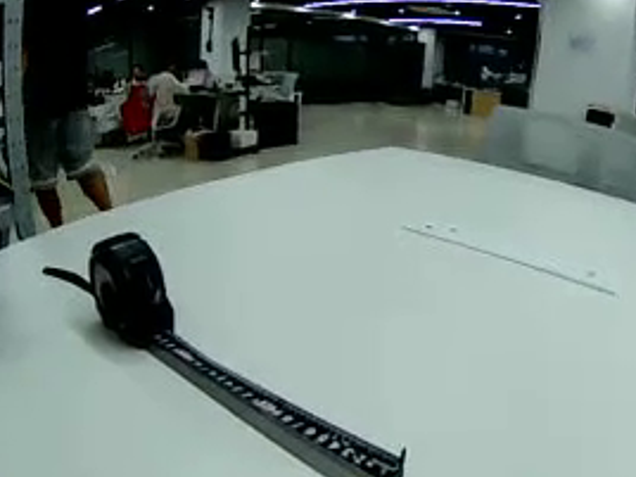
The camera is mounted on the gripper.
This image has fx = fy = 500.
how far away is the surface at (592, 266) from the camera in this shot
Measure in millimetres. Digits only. 587
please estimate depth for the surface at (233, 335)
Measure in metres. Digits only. 0.420
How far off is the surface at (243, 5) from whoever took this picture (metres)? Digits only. 6.008
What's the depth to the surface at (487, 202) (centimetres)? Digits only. 84.8
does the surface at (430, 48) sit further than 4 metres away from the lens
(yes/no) Yes
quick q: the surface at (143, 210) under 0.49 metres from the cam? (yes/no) No
